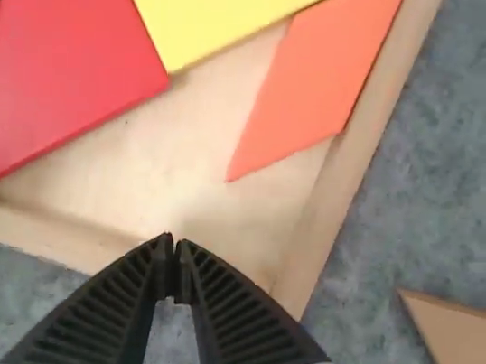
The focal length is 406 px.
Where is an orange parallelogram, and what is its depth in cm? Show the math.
Location: (319, 78)
Endpoints: (276, 53), (361, 91)
Size in the image = sqrt((361 - 276)^2 + (91 - 53)^2) = 93 px
Actual size ≈ 2.7 cm
Depth = focal length * actual size / size in the image = 406 * 2.7 / 93 = 11.8 cm
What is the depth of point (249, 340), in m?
0.09
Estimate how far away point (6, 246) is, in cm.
13.0
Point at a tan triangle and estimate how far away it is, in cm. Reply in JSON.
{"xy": [450, 337], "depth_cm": 13.0}
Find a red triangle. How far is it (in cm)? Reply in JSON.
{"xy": [66, 67], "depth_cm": 11.0}
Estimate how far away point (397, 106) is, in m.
0.13
